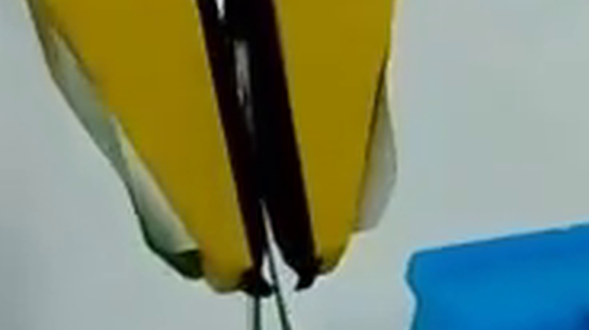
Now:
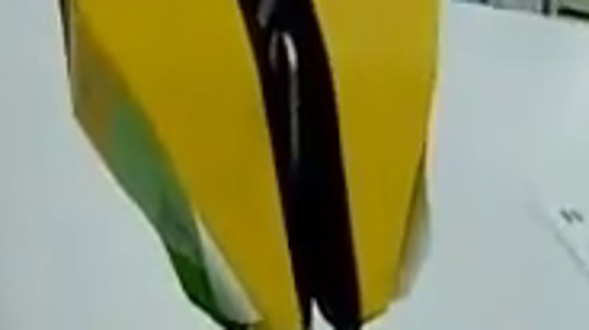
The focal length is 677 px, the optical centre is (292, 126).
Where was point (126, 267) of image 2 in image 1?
hidden
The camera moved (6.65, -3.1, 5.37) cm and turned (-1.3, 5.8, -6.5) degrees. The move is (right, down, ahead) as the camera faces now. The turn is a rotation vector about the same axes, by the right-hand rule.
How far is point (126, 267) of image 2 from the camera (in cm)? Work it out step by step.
Match in image 1: hidden, so can't triangulate
Estimated depth ≈ 31.3 cm
